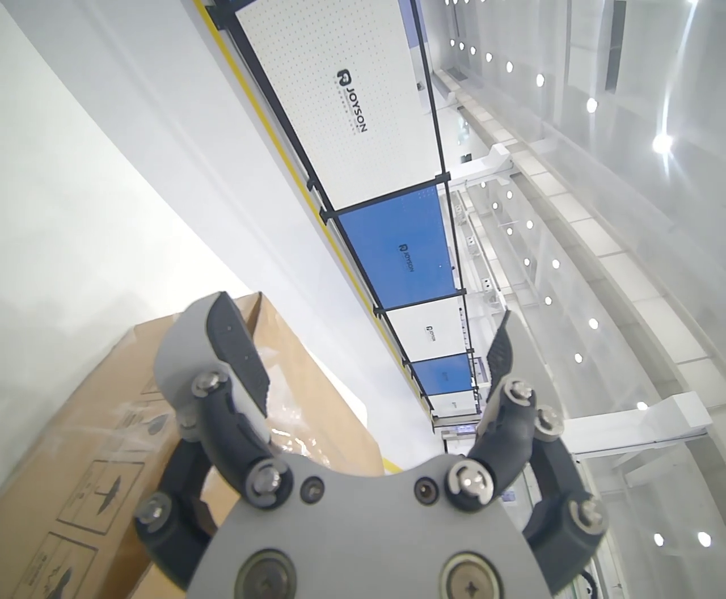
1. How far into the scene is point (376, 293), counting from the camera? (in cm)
I'd estimate 322 centimeters.
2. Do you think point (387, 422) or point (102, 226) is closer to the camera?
Point (102, 226) is closer.
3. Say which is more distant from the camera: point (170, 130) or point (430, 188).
It's point (430, 188).
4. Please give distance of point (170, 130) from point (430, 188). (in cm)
182 centimeters or so.
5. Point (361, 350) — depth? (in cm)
Approximately 272 centimeters.
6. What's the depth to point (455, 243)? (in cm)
Its depth is about 271 centimeters.
